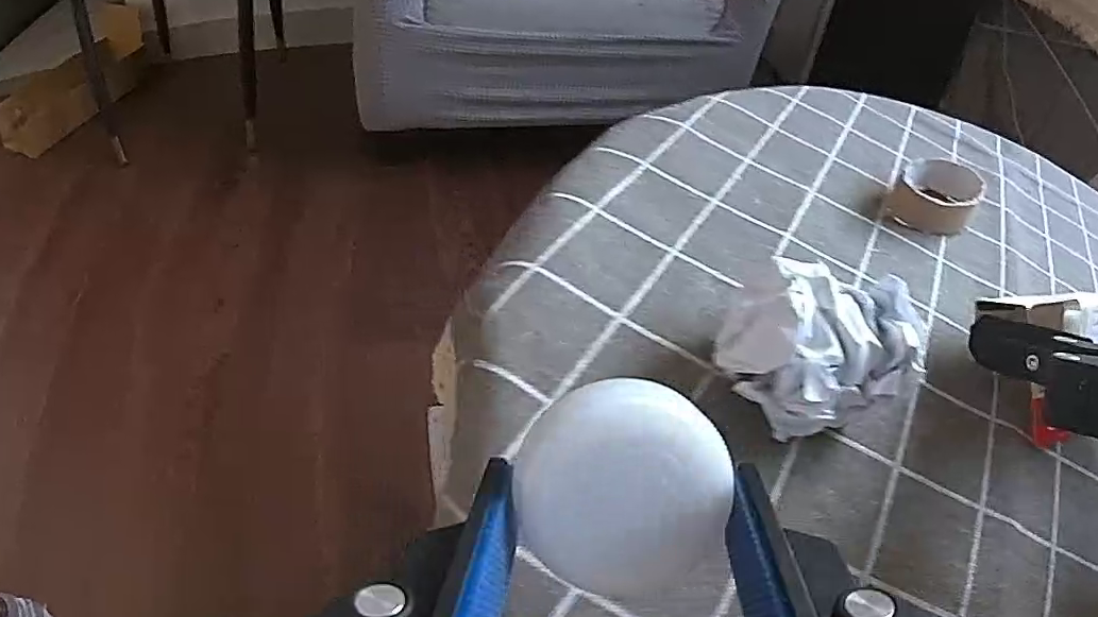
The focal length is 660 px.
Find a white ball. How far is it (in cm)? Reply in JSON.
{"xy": [623, 475], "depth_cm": 10.7}
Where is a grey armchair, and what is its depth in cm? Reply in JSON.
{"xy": [469, 29], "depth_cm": 87.8}
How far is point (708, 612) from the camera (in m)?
0.14
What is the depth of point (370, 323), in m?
0.84
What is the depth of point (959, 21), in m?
1.44
